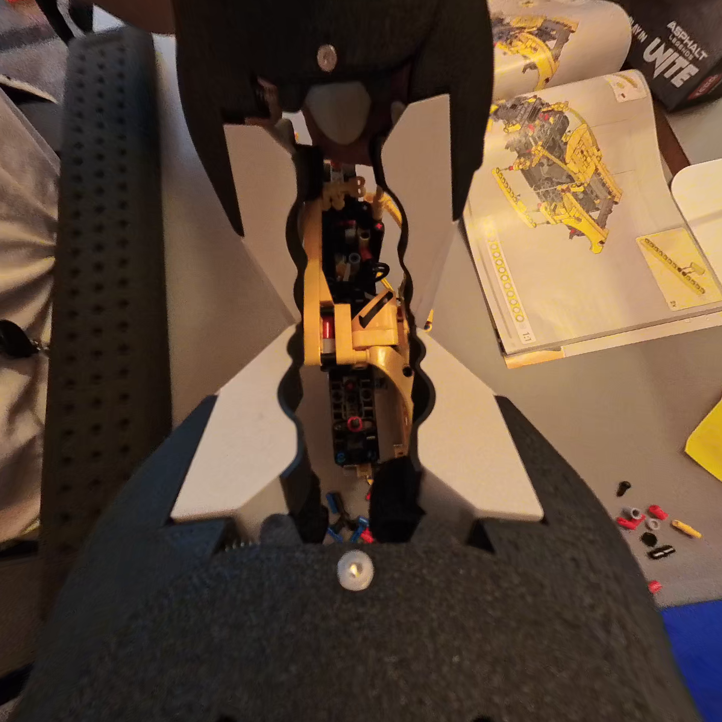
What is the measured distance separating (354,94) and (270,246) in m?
0.066

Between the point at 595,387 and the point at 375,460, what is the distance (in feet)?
0.693

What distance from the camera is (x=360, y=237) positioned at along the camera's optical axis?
184mm

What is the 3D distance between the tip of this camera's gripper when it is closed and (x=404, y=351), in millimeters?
25

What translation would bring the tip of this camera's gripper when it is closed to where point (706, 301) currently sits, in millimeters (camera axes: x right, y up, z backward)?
(294, 35, -105)

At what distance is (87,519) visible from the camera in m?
0.233

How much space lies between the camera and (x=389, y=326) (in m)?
0.150

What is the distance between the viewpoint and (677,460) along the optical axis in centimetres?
23.4

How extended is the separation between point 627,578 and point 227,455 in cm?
8.2

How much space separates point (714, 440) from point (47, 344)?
569mm

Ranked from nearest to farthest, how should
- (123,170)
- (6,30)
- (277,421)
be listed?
(277,421) → (123,170) → (6,30)

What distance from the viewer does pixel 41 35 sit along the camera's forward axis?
4.701ft

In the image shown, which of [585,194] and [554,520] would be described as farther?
[585,194]

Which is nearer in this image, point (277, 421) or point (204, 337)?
point (277, 421)

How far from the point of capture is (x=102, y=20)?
388 millimetres

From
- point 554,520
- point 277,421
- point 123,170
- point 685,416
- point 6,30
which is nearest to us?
point 554,520

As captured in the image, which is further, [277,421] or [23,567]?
[23,567]

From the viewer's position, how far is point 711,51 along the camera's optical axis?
25.9 cm

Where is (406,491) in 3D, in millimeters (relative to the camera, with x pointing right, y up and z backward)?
(13, -36, -83)

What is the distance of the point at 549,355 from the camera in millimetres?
259

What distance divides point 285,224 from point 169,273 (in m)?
0.239

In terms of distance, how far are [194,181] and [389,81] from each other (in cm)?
30.7

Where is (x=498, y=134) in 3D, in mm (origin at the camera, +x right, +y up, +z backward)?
(126, 208, -278)

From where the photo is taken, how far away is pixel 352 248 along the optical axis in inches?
7.26

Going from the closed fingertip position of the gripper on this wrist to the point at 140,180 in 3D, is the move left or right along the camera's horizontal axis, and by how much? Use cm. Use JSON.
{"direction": "left", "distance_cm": 22.2}

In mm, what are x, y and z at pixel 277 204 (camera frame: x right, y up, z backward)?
(-33, 62, -120)

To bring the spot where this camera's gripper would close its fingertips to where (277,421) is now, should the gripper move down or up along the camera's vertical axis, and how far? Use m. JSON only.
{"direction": "down", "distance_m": 0.032}
